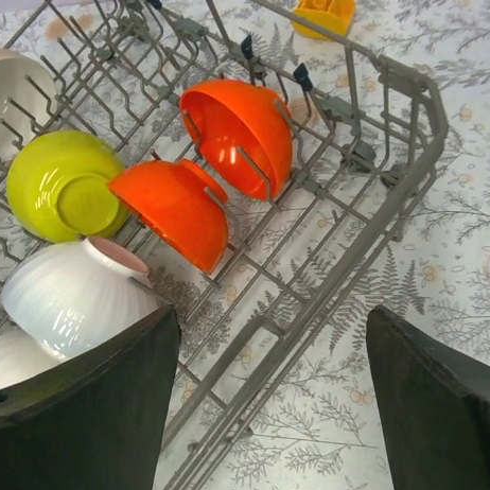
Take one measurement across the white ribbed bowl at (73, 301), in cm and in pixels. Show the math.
Actual span: about 9.5 cm
Edge pixels: (22, 327), (137, 257)
Span in the image = sqrt((137 - 22)^2 + (327 - 257)^2) = 135 px
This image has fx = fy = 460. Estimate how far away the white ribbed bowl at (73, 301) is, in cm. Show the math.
Depth = focal length * actual span / span in the image = 460 * 9.5 / 135 = 32.4 cm
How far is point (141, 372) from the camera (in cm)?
10.7
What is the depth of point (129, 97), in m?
0.549
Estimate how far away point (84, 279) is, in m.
0.318
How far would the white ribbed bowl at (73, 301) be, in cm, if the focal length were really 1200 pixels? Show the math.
Depth = focal length * actual span / span in the image = 1200 * 9.5 / 135 = 84.4 cm
